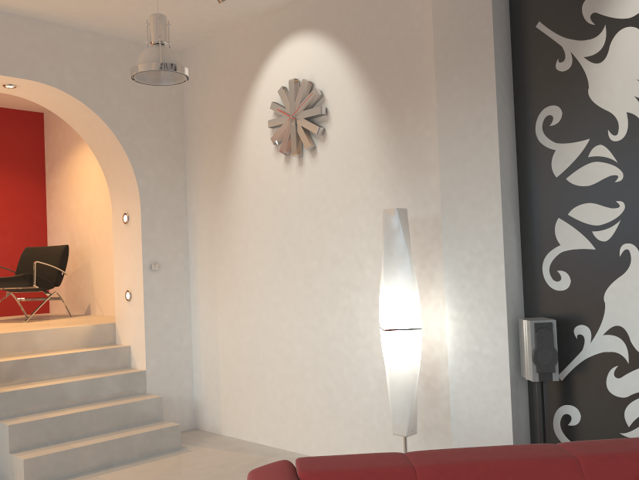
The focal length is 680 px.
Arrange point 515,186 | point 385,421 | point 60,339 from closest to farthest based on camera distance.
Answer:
point 515,186 → point 385,421 → point 60,339

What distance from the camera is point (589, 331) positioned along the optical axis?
12.3ft

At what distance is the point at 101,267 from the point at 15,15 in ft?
9.88

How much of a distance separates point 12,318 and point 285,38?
15.1ft

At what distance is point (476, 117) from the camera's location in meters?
4.01

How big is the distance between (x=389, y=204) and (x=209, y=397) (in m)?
2.62

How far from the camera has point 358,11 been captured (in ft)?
16.0

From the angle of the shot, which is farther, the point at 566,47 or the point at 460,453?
the point at 566,47

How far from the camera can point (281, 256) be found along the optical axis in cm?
545

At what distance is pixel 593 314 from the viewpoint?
3.75m

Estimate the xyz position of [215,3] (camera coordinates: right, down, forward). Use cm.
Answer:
(-80, -182, 527)

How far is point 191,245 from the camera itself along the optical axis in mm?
6288

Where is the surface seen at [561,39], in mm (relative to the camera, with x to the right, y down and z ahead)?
(1342, -1110, 3873)

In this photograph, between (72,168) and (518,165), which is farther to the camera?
(72,168)

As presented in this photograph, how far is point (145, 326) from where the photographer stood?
5.94m

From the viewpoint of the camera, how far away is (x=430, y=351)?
447 centimetres

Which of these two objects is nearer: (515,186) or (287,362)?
(515,186)

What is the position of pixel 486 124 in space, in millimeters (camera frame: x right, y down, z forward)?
(954, -662, 3966)

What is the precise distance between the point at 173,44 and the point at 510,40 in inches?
128

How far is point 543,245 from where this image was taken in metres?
3.94

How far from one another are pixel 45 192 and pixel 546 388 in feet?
22.1

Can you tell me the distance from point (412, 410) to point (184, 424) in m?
2.82

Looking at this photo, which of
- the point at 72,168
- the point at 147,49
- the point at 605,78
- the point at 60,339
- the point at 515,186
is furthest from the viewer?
the point at 72,168
